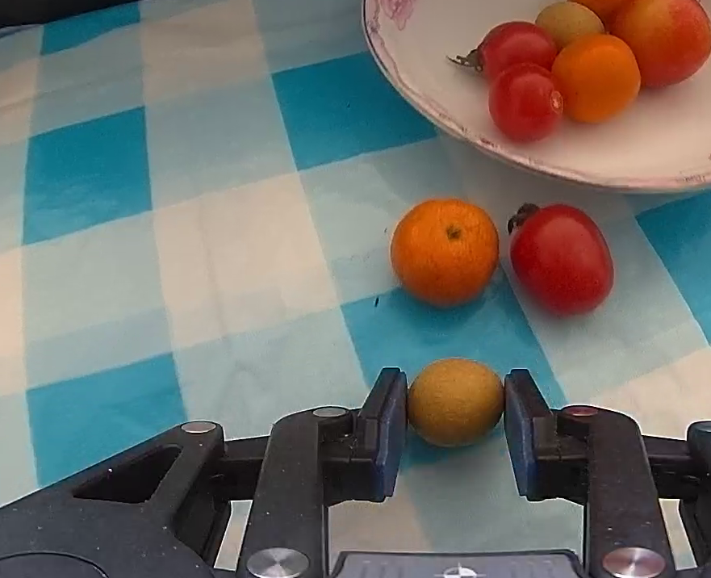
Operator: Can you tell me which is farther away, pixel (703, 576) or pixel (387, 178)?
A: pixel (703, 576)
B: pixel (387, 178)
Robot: B
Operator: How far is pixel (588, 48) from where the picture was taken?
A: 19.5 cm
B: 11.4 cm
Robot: A
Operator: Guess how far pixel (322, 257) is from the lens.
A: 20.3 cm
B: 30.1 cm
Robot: A
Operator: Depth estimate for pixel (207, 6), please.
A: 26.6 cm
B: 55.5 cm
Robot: A
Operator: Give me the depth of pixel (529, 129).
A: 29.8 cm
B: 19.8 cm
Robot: B
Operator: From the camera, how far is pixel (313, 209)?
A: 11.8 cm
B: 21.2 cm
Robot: B
